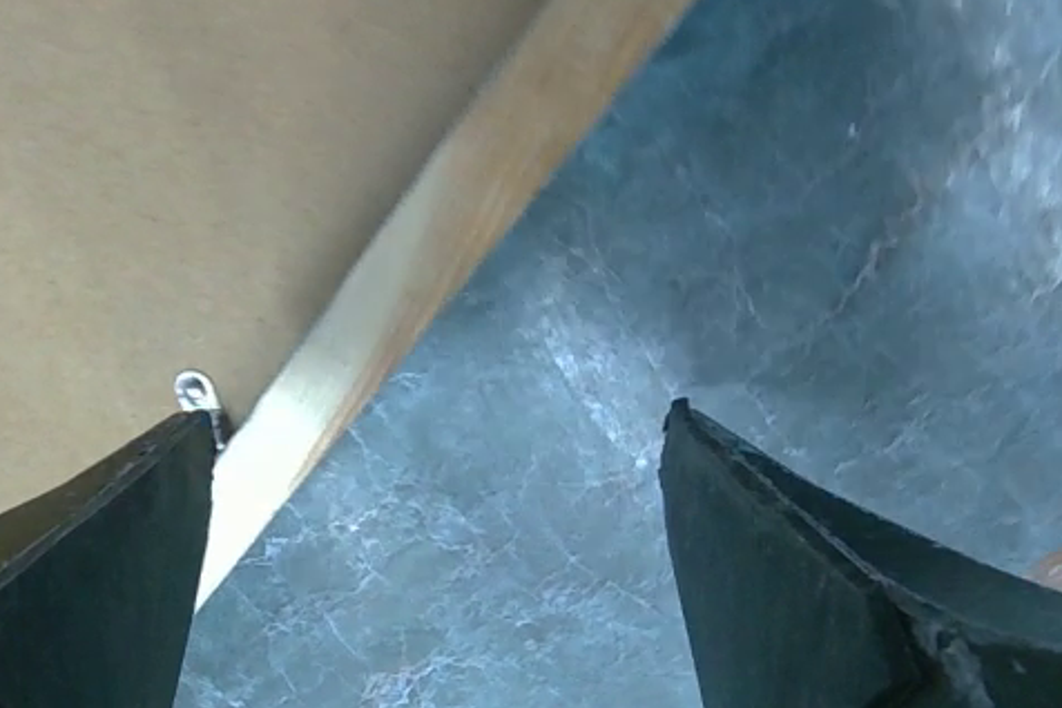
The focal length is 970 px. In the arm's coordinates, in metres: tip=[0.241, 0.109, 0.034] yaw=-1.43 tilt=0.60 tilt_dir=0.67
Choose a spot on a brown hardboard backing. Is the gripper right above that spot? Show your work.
Brown hardboard backing: pixel (1, 63)
Spot straight below the gripper: (486, 363)
Error right in the picture ≈ -0.095 m
Error up in the picture ≈ 0.050 m
Picture right, in the arm's axes = (cos(yaw), sin(yaw)) = (cos(-1.43), sin(-1.43)) = (0.140, -0.990)
Picture up, in the arm's axes = (-sin(yaw), cos(yaw)) = (0.990, 0.140)
Move = error right · picture right + error up · picture up = -0.095 · (0.140, -0.990) + 0.050 · (0.990, 0.140) = (0.036, 0.101) m
Target = tip + move = (0.241, 0.109) + (0.036, 0.101) = (0.277, 0.210) m
Distance to move = √(0.036² + 0.101²) = 0.107 m
Lined up (within 0.02 m)? 0.107 ≥ 0.02, so no
